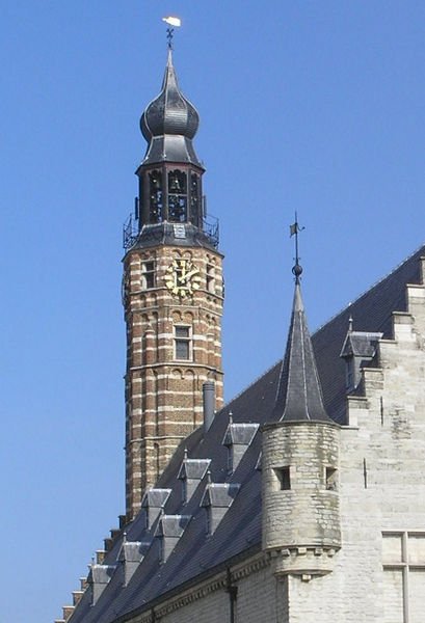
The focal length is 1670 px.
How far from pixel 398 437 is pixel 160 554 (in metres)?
14.7

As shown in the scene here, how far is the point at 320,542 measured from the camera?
36.0 m

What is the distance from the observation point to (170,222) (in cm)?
6794

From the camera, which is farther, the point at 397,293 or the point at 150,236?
the point at 150,236

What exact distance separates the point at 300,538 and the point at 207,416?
24986mm

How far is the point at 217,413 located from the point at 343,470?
23.7 metres

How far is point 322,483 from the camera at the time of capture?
36656 mm

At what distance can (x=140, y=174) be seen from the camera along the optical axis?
68.9m

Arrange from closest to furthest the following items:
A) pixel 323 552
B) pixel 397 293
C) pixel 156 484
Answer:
1. pixel 323 552
2. pixel 397 293
3. pixel 156 484

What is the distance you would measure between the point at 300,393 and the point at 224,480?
1163 centimetres

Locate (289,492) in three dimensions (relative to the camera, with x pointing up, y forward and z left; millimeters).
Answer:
(-3971, 36625, -1684)

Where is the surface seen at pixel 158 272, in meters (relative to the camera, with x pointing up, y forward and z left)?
(1.57, 67.25, 2.17)

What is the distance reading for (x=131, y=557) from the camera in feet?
180

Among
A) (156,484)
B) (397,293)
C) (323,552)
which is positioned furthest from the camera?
(156,484)

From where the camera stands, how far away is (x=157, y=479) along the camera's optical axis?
65125 mm

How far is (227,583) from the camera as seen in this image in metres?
41.1

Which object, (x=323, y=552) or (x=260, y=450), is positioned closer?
(x=323, y=552)

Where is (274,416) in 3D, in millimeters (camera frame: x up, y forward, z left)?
(-2377, 37688, -1405)

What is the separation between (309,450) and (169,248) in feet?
102

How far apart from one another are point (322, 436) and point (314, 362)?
2182mm

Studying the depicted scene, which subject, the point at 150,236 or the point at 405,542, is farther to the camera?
the point at 150,236

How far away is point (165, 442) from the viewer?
65.3 m

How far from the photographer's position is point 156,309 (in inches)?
2638
